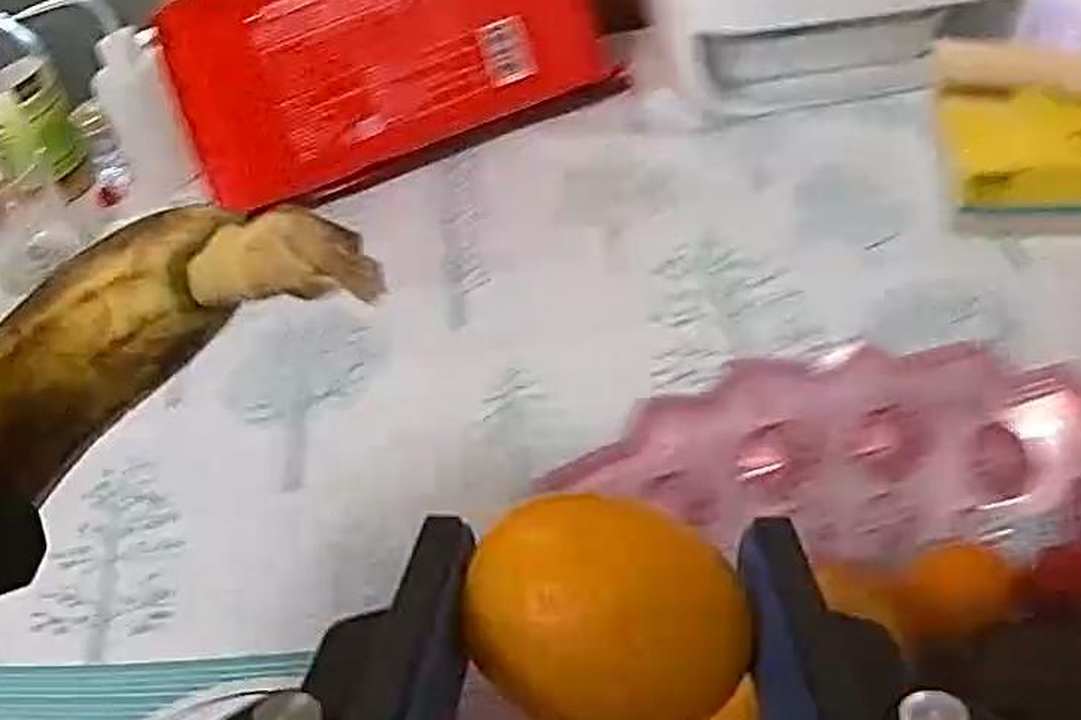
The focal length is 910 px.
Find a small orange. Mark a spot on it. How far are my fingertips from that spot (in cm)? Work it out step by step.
Where the fingertips would meet: at (613, 553), depth ≈ 12.9 cm
Small orange: at (606, 619), depth ≈ 10.0 cm
Ahead = object depth - fingertip depth = 10.0 - 12.9 = -2.9 cm
Right of the fingertips ≈ -0.1 cm
Down from the fingertips ≈ 0.0 cm
Straight-line distance = sqrt(ahead^2 + right^2 + down^2) = sqrt((-2.9)^2 + (-0.1)^2 + 0.0^2) = 2.9 cm
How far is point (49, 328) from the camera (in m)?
0.130
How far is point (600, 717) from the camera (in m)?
0.100
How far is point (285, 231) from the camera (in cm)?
11.5
